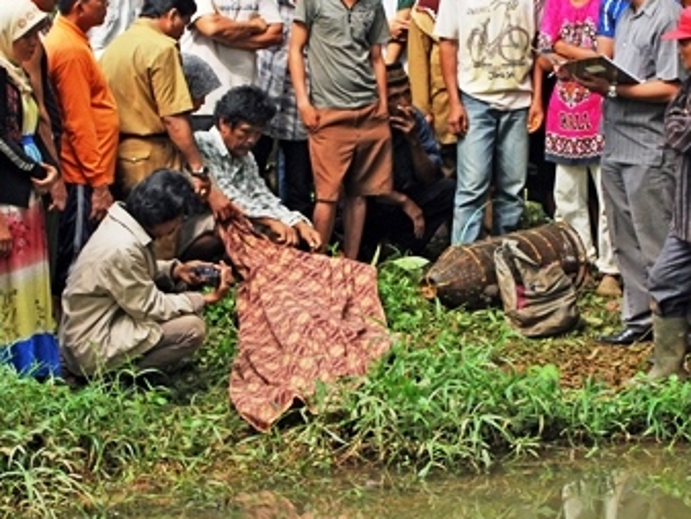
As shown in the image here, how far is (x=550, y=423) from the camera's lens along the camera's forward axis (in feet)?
25.4

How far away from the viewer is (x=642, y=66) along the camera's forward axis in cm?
856

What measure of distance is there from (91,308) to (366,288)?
1.26 m

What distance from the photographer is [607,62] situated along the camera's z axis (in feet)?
27.3

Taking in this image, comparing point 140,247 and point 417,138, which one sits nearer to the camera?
point 140,247

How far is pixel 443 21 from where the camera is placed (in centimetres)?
957

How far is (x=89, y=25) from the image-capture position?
8533 millimetres

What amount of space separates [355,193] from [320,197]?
0.18 metres

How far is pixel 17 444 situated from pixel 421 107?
3517 mm

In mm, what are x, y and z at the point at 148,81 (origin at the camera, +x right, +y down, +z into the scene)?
(-869, -788, 8800)

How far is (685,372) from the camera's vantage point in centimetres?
838

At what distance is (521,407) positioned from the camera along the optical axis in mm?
7675

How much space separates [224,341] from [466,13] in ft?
6.84

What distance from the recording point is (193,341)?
319 inches

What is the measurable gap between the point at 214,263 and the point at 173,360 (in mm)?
972

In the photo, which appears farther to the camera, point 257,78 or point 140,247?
point 257,78

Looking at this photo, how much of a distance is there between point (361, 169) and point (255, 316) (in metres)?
1.38

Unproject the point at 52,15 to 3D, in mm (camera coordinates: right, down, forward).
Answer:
(-1276, -1062, 8677)

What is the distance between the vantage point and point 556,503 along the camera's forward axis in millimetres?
7237

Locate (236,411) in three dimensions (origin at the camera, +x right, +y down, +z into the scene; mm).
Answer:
(-428, 598, 7890)
